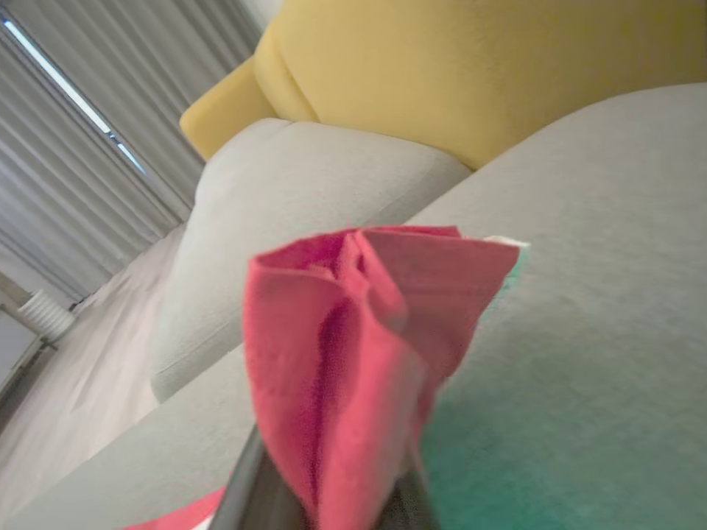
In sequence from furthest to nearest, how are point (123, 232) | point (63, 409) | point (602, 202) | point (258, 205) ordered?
point (123, 232), point (63, 409), point (258, 205), point (602, 202)

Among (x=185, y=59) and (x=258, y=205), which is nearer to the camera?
(x=258, y=205)

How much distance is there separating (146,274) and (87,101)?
5.027ft

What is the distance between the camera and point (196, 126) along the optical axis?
7.833ft

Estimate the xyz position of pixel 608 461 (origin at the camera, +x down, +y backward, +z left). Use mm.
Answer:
(67, -123, -87)

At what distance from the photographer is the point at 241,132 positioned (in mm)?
2288

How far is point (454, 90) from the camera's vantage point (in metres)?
0.475

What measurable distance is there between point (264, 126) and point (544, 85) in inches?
64.57

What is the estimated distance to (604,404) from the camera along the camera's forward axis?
5.43 inches

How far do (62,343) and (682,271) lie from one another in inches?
129.97

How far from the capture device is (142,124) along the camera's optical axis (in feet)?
9.737

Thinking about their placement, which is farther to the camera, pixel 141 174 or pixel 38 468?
pixel 141 174

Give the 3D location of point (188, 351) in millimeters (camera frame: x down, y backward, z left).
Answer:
(119, -477, 228)

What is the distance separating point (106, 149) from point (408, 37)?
3329 mm

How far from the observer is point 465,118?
492mm

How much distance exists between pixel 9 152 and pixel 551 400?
398.7 cm

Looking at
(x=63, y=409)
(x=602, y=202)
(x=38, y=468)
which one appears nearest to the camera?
(x=602, y=202)

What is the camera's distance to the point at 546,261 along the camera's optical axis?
209 mm

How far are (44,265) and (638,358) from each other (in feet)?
13.576

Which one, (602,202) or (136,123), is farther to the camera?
(136,123)

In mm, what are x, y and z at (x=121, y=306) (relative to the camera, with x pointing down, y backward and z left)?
(273, -2278, 1544)

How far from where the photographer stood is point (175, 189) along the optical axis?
320.7cm

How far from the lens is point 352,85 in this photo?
0.791 meters
